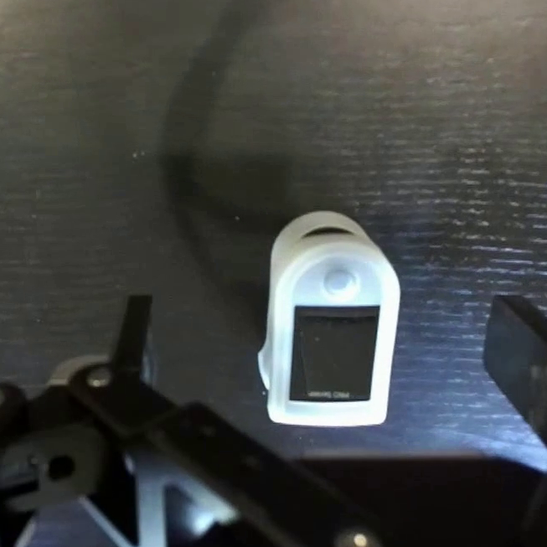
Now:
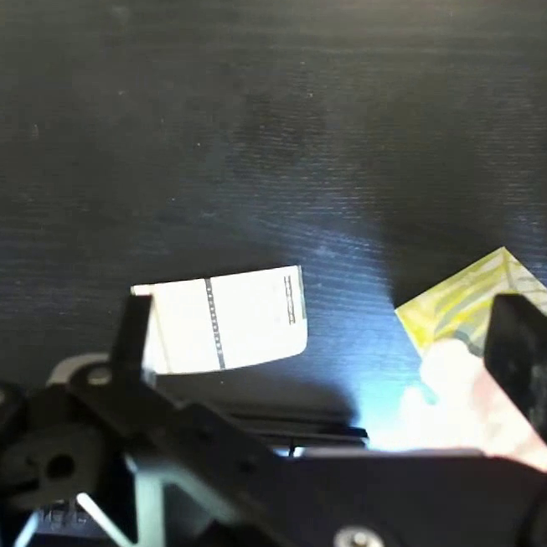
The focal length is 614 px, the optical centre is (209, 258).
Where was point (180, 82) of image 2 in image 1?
[274, 124]
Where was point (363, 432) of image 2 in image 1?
out of view
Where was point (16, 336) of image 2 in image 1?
out of view
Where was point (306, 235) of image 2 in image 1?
out of view
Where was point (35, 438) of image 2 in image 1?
on the gripper
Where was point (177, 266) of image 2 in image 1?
hidden
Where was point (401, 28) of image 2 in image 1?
out of view
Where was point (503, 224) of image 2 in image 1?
out of view
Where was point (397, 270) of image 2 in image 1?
out of view
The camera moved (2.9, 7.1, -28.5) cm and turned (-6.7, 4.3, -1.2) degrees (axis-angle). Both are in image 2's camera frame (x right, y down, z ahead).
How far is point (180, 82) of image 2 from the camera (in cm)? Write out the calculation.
In image 1: (274, 124)
Lens distortion: small
Without the rotation = (274, 124) rotated by (6.7, -4.3, 1.2) degrees = (233, 48)
Shift in x = 233 − 180 = 53 px
Pixels from centre = 233 − 209 = 24 px
Depth = (focal length × move right − pixels from centre × move ahead) ÷ shift = (614 × 2.9 − 24 × (-28.5)) ÷ 53 = (1780.6 − (-684)) ÷ 53 = 2464.6 ÷ 53 = 46.5 cm
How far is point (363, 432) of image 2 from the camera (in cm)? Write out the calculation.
In image 1: out of view, so can't triangulate
Depth ≈ 64.4 cm
